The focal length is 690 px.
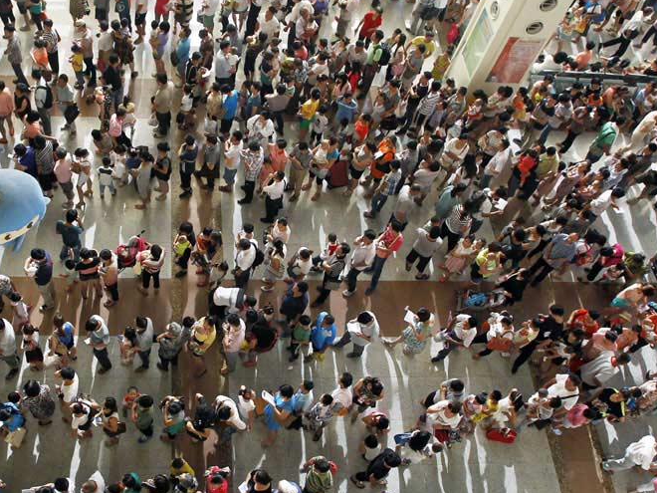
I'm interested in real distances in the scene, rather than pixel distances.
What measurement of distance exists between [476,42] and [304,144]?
437 centimetres

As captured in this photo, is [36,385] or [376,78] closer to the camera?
[36,385]

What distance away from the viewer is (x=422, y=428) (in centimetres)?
835

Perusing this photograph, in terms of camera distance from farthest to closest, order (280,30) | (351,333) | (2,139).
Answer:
(280,30), (2,139), (351,333)

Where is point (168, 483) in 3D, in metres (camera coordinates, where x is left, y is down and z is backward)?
(1.60, 2.37, -7.05)

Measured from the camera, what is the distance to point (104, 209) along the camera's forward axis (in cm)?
1009

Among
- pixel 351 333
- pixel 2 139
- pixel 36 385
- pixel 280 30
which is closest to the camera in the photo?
pixel 36 385

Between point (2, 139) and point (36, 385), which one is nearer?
point (36, 385)

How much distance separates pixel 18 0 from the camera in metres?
11.6

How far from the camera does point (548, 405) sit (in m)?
8.07

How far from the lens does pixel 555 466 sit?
8.70 metres

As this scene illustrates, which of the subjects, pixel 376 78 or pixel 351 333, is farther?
pixel 376 78

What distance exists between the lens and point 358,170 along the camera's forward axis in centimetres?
1038

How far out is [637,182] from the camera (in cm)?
1140

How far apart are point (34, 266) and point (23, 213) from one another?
11.3 feet

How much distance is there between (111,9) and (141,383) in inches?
319

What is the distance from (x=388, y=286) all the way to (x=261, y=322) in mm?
2622

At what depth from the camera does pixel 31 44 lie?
12.3 m

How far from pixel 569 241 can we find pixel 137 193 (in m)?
6.22

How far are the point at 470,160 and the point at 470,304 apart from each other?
2.53m

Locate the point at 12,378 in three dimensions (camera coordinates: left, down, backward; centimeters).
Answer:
(373, 156, -825)

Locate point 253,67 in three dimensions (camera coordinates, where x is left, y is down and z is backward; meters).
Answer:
(1.33, -3.16, -12.11)

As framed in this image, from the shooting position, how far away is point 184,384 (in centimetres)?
862
